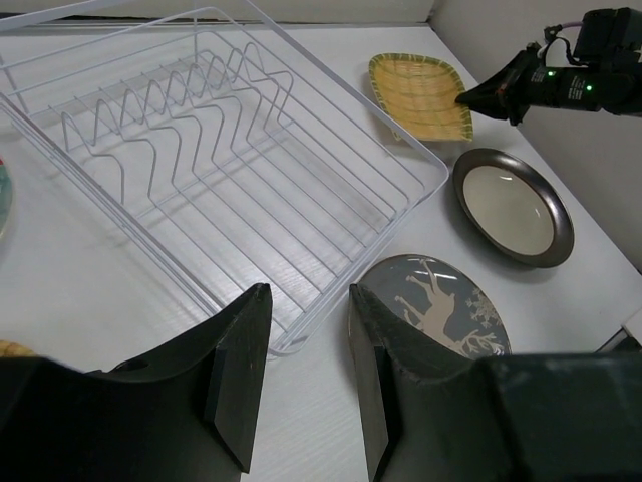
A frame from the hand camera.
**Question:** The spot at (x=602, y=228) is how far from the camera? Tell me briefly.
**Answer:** The camera is separated from the spot at (x=602, y=228) by 0.745 metres.

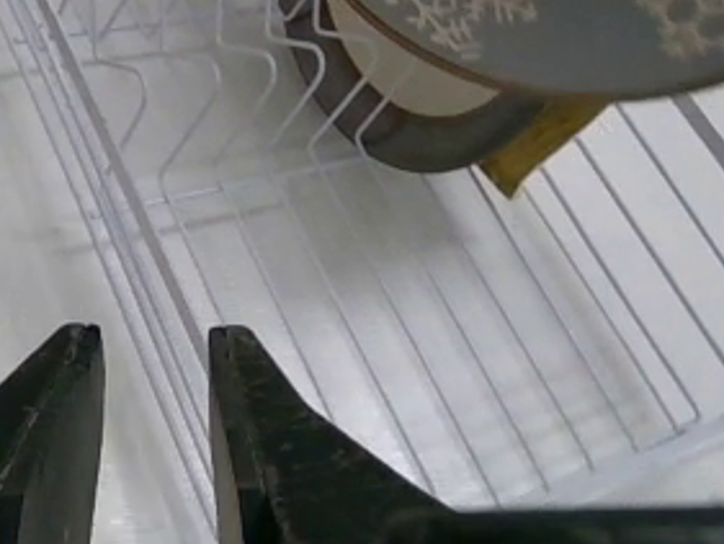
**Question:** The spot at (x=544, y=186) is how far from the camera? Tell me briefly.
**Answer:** The camera is separated from the spot at (x=544, y=186) by 0.628 metres.

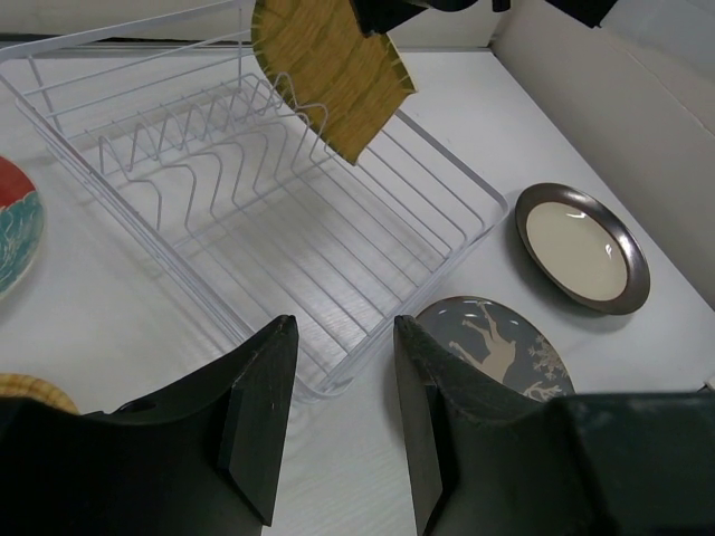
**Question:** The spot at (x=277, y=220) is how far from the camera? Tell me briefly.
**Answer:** The camera is separated from the spot at (x=277, y=220) by 0.501 metres.

